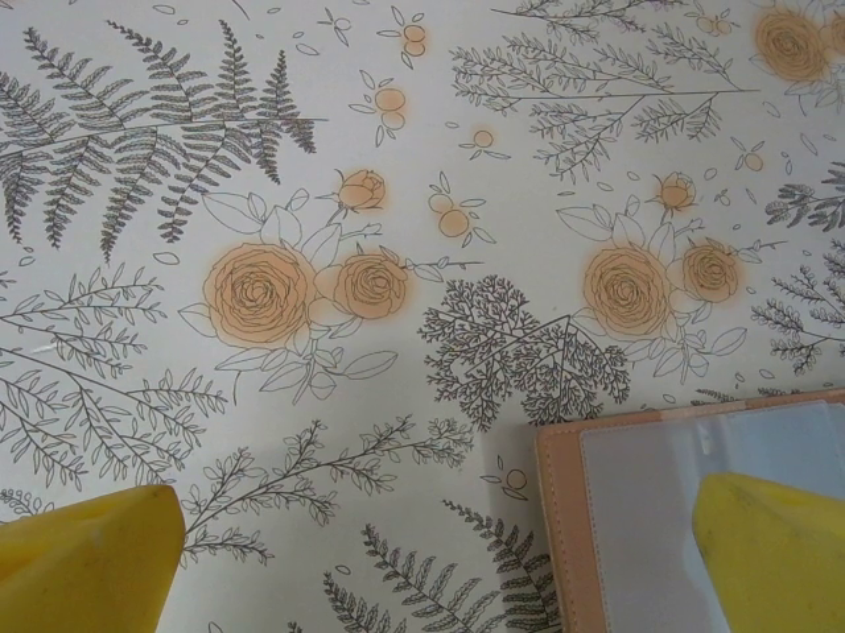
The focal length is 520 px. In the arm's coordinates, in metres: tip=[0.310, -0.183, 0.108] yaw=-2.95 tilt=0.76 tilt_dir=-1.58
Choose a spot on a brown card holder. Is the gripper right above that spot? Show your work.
Brown card holder: at (568, 520)
Spot straight below the gripper: (387, 487)
Gap right in the image ≈ 0.065 m
Gap up in the image ≈ -0.012 m
Image right, in the arm's axes = (cos(yaw), sin(yaw)) = (cos(-2.95), sin(-2.95)) = (-0.982, -0.190)
Image up, in the arm's axes = (-sin(yaw), cos(yaw)) = (0.190, -0.982)
Move = gap right · image right + gap up · image up = 0.065 · (-0.982, -0.190) + (-0.012) · (0.190, -0.982) = (-0.066, -0.001) m
Target = tip + move = (0.310, -0.183) + (-0.066, -0.001) = (0.244, -0.184) m
Distance to move = √((-0.066)² + (-0.001)²) = 0.066 m
Lined up (within 0.02 m)? 0.066 ≥ 0.02, so no
